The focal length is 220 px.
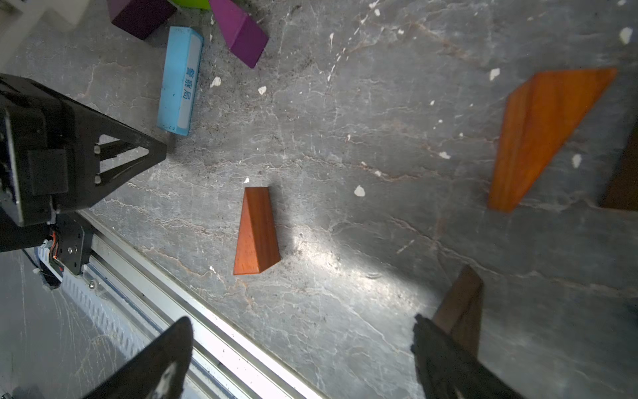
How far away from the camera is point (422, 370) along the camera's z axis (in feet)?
0.287

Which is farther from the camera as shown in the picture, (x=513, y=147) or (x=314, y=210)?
(x=314, y=210)

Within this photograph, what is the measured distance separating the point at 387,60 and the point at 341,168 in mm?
72

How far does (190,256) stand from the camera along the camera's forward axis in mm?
228

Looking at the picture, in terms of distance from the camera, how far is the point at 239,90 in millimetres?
195

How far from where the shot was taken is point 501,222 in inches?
5.07

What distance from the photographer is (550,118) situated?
0.096 metres

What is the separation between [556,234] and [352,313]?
0.415 feet

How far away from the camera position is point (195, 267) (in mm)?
226

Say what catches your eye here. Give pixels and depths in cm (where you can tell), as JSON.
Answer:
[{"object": "dark brown wedge", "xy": [459, 311]}, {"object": "red-brown wooden wedge", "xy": [257, 234], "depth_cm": 16.4}]

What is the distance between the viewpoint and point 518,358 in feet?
0.423

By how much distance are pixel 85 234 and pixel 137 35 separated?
238mm

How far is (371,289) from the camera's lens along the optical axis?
15.9cm

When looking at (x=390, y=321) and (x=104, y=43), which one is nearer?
(x=390, y=321)

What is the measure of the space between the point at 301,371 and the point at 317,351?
2.5cm

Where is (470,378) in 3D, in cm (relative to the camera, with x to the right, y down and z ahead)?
(4.6, 4.7, 6.3)

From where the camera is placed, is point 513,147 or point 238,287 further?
point 238,287

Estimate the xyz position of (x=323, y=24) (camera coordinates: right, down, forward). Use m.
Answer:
(0.011, -0.120, 0.164)
